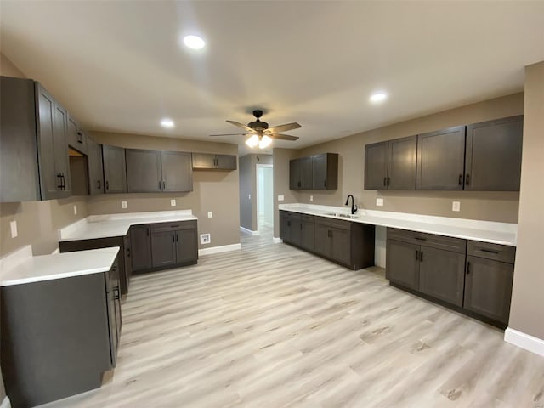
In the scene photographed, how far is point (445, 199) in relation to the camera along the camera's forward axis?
337 cm

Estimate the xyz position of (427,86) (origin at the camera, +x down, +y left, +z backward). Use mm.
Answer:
(-1231, -1622, -2508)

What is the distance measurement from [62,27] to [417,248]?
4034mm

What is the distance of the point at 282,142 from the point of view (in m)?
5.33

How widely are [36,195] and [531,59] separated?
3912 mm

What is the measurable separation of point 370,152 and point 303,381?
345 centimetres

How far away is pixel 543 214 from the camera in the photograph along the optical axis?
2.04 meters

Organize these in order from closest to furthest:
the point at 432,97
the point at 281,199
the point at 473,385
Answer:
1. the point at 473,385
2. the point at 432,97
3. the point at 281,199

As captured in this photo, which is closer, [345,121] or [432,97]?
[432,97]

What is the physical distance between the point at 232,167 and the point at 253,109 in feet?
7.23

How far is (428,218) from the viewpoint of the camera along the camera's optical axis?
358 centimetres

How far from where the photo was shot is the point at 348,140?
4875mm

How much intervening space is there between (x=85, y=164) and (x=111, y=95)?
1.19 meters

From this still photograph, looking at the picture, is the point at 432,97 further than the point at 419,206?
No

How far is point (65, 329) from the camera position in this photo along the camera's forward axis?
67.3 inches

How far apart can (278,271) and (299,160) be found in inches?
108

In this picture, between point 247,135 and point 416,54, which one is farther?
point 247,135

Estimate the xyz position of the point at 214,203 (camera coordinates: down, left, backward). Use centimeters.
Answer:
(-1, 127, -531)

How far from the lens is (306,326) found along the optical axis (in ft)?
8.44

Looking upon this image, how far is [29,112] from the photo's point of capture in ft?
5.16

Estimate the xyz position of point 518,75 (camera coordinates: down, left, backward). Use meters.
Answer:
(-1.22, -2.32, -2.26)

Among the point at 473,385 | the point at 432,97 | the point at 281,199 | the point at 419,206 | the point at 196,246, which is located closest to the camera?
the point at 473,385

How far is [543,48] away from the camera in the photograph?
1829 millimetres
